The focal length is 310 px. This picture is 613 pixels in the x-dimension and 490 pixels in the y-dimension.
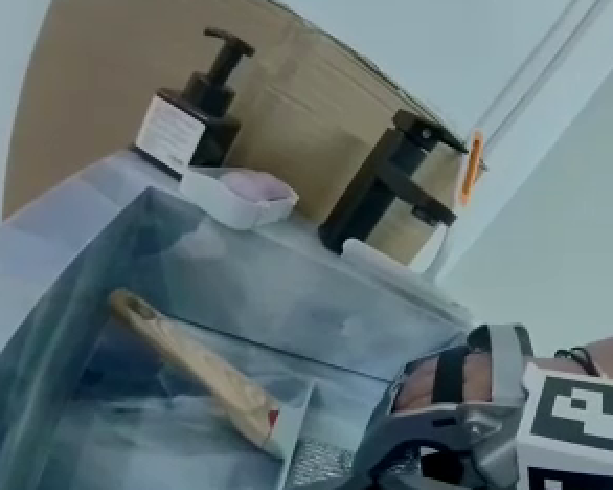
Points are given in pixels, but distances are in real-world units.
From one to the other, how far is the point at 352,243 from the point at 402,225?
145 millimetres

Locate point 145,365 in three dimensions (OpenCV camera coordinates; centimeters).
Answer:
(-15.1, 10.2, 26.6)

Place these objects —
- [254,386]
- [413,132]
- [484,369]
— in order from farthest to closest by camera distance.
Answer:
[413,132], [254,386], [484,369]

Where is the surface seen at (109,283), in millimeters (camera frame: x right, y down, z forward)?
(-167, 26, 254)

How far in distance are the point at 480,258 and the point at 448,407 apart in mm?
504

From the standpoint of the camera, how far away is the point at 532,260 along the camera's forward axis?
1.973 ft

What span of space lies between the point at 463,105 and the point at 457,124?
0.096ft

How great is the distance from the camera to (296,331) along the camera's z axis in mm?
361

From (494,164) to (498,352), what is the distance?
376 millimetres

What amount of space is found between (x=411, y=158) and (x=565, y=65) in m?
0.350

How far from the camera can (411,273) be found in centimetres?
38.1

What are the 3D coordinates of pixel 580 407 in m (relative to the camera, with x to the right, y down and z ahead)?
(0.136, 0.076, 0.107)

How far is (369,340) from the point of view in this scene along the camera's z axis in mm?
378

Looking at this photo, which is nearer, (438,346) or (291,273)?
(291,273)

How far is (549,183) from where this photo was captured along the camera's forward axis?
53.3 centimetres

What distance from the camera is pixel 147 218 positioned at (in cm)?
28.6

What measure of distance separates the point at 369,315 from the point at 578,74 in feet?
1.679

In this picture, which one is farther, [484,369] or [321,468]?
[321,468]

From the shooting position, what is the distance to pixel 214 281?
12.68 inches

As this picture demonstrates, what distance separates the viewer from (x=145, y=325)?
0.228 m

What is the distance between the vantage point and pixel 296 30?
1.169 feet

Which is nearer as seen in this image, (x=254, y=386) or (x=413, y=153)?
(x=254, y=386)

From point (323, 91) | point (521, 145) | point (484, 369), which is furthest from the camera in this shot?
point (521, 145)
